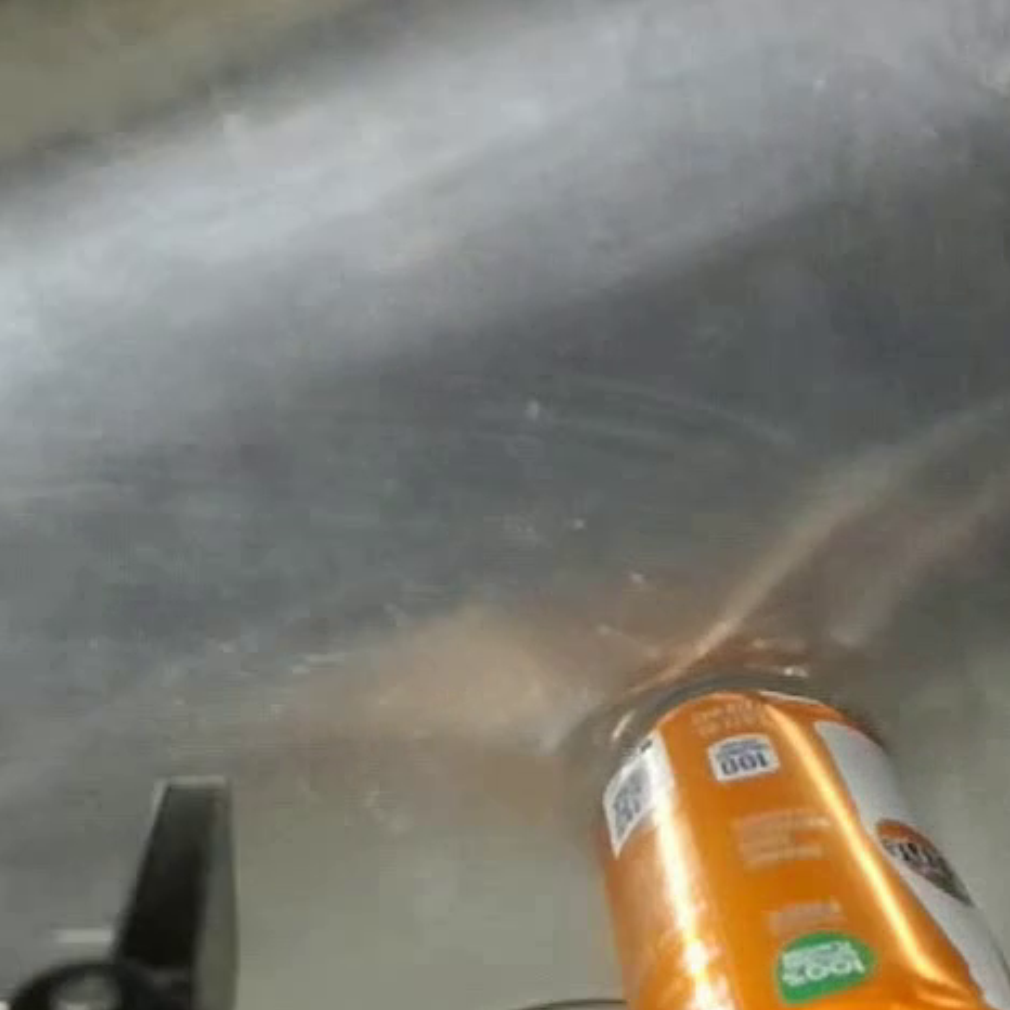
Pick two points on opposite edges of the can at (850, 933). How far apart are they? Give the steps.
Real size: about 5.3 cm
Edge pixels: (623, 974), (975, 911)
Size in the image = sqrt((975 - 623)^2 + (974 - 911)^2) = 358 px
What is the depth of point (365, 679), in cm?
29.7
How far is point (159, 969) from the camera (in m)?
0.123
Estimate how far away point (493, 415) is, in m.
0.277
